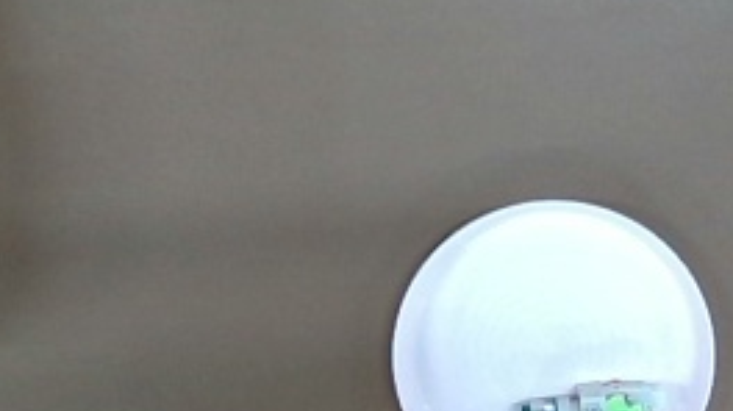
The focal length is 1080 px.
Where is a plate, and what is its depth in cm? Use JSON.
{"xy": [548, 298], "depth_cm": 62.1}
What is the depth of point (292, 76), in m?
0.614
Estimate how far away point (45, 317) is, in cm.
64.0
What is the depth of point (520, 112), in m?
0.612
